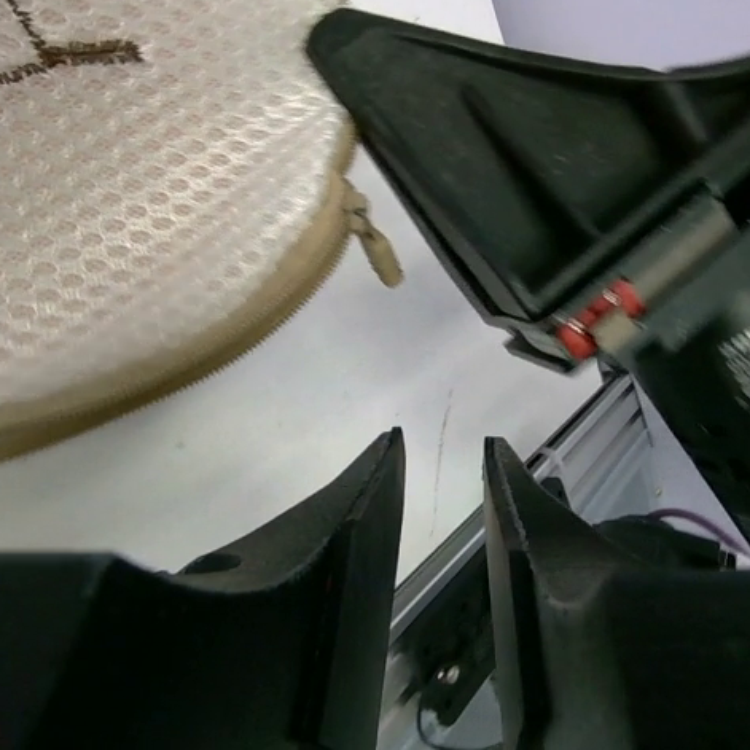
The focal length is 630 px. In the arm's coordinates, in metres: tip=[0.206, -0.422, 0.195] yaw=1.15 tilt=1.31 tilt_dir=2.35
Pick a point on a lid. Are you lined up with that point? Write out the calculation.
Lid: pixel (104, 193)
Where the gripper would land, going straight down: (107, 474)
Error right in the picture ≈ -0.075 m
Error up in the picture ≈ 0.039 m
Picture right, in the arm's axes = (cos(yaw), sin(yaw)) = (cos(1.15), sin(1.15)) = (0.408, 0.913)
Picture up, in the arm's axes = (-sin(yaw), cos(yaw)) = (-0.913, 0.408)
Move = error right × picture right + error up × picture up = -0.075 × (0.408, 0.913) + 0.039 × (-0.913, 0.408) = (-0.066, -0.053) m
Goal = tip + move = (0.206, -0.422) + (-0.066, -0.053) = (0.140, -0.475) m
Distance to move = √((-0.066)² + (-0.053)²) = 0.085 m
Lined up (within 0.02 m)? 0.085 ≥ 0.02, so no
